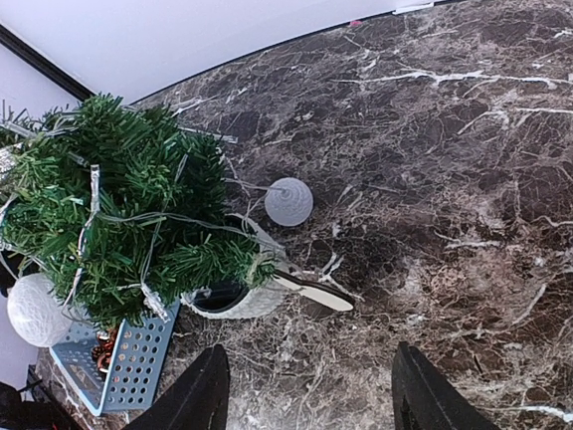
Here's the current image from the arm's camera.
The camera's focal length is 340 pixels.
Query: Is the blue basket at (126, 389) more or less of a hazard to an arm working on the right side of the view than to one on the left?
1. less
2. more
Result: 1
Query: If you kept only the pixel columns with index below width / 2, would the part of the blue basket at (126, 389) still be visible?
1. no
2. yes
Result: 2
